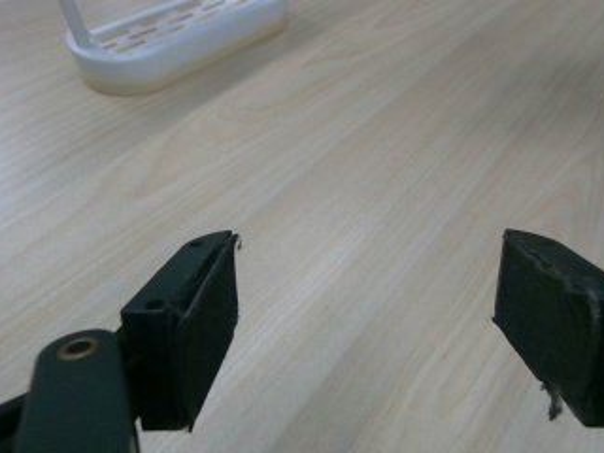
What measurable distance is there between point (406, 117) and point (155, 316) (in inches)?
9.29

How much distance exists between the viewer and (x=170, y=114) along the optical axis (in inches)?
10.19

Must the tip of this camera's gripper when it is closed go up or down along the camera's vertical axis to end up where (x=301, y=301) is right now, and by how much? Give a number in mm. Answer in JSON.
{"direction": "down", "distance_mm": 26}

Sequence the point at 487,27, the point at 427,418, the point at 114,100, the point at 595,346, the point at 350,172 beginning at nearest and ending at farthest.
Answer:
the point at 595,346
the point at 427,418
the point at 350,172
the point at 114,100
the point at 487,27

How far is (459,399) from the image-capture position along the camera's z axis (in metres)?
0.16

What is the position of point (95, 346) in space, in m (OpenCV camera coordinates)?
(-0.032, 0.019, 0.066)

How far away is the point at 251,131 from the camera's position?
0.827 feet

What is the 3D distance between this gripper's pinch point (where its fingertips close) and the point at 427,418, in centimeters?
8.4

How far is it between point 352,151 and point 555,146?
0.449ft

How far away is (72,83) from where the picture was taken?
274mm

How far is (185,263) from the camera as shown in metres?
0.08

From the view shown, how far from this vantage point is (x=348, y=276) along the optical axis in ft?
0.63

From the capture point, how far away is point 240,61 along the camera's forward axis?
0.30m

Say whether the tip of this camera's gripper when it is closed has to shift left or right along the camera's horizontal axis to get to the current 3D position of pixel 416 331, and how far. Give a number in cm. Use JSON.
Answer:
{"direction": "right", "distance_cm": 3.1}

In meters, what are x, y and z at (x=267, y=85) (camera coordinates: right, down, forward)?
(-0.023, -0.096, 0.281)

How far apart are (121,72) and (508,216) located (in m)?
0.24

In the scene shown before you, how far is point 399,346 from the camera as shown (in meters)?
0.17

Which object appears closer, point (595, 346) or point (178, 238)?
point (595, 346)

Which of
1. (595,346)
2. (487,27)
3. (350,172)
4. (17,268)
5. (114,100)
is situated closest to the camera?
(595,346)

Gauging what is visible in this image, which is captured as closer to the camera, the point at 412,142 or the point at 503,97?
the point at 412,142

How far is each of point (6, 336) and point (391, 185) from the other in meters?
0.19

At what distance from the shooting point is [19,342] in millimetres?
171

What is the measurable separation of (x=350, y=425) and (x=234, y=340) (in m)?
0.06

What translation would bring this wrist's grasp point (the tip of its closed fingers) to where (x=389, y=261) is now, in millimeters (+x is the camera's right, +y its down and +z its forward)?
(24, 10, 86)

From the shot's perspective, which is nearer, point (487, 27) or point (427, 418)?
point (427, 418)

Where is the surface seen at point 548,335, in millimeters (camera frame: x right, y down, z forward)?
(48, 21, 75)

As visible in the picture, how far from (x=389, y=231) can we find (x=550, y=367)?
13.7 centimetres
